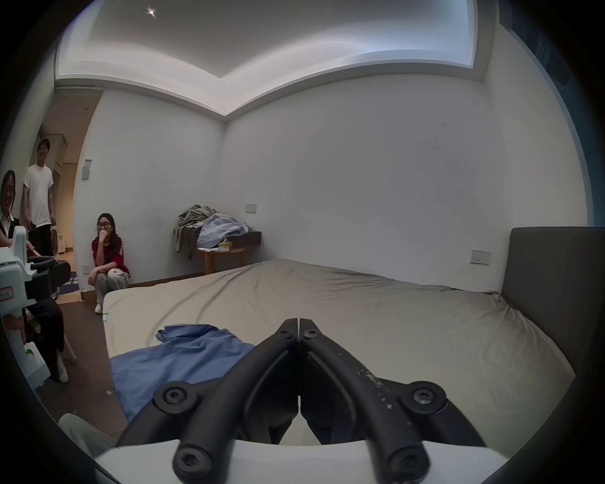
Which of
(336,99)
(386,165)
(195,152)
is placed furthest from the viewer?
(195,152)

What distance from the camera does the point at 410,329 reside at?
570 mm

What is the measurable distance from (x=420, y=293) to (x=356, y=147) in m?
1.186

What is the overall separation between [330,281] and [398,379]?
80.9cm

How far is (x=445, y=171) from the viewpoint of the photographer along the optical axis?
966 mm

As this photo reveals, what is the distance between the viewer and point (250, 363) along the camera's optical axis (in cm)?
6.1

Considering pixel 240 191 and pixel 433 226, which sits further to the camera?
pixel 240 191

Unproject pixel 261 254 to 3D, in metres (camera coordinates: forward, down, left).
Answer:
(1.883, 0.139, 0.441)

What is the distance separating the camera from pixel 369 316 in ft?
2.255

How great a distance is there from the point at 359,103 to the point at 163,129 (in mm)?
2183

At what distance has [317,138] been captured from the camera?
4.828ft

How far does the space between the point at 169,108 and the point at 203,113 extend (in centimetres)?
51.8

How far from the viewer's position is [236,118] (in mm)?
2064

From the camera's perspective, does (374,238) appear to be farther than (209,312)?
Yes

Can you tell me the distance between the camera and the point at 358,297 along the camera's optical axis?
892 mm

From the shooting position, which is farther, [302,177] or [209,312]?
[302,177]

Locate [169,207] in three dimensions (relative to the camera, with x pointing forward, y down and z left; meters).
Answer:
(1.720, -0.405, 1.570)

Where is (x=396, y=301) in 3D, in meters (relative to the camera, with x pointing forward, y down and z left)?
(0.836, 0.315, -0.497)

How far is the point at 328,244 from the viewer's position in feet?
4.879

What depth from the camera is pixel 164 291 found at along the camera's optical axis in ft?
2.356

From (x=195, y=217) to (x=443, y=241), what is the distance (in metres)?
2.349

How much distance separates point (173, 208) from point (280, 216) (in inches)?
52.36

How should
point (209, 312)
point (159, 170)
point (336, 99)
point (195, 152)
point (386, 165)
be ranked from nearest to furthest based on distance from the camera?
point (209, 312), point (386, 165), point (336, 99), point (159, 170), point (195, 152)
